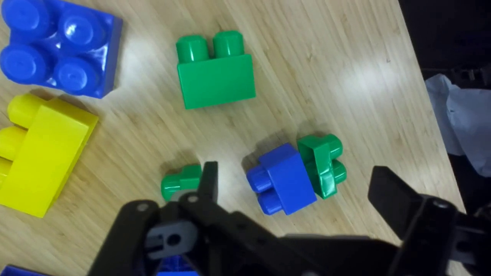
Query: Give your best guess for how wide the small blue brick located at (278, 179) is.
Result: 5.3 centimetres
